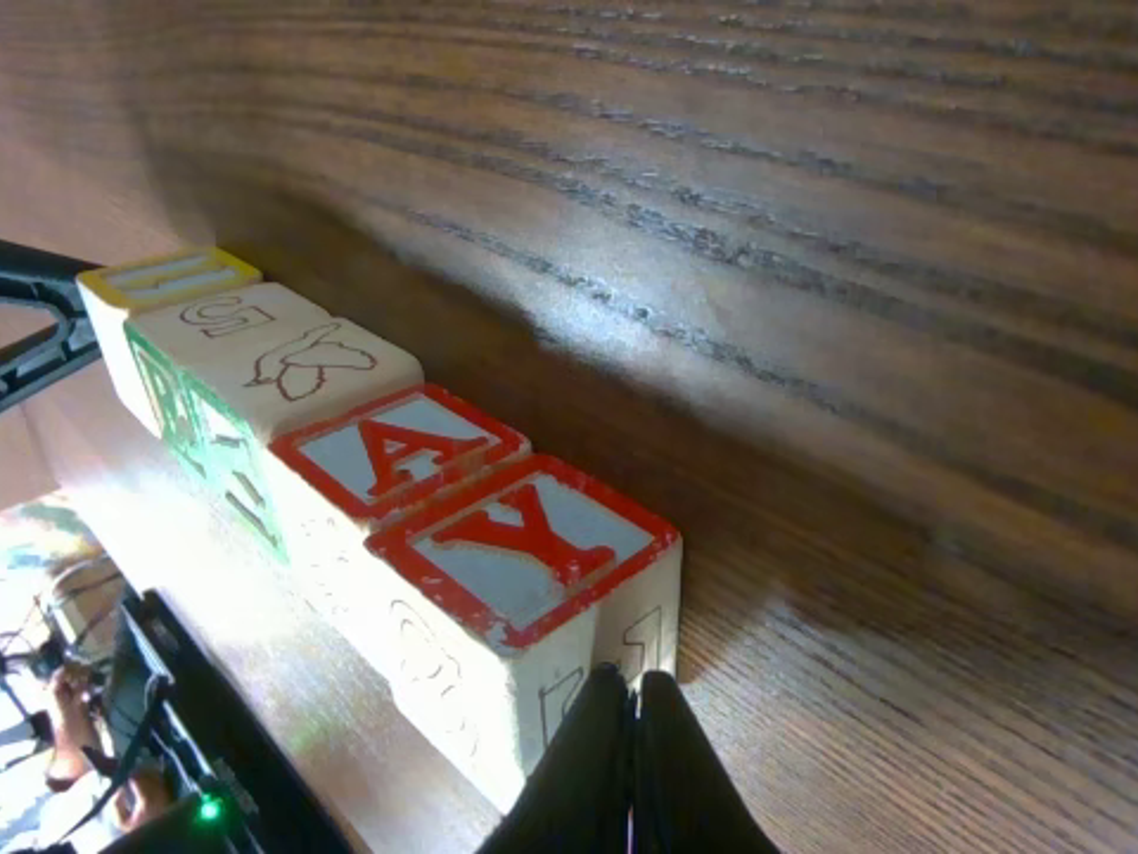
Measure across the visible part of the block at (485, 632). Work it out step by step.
Real size ≈ 4.4 cm
Opposite edges: (399, 704), (638, 506)
Apparent size = √((638 − 399)² + (704 − 506)²) = 310 px
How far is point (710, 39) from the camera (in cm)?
7.2
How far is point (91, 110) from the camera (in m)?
0.22
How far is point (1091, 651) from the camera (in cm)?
6.7
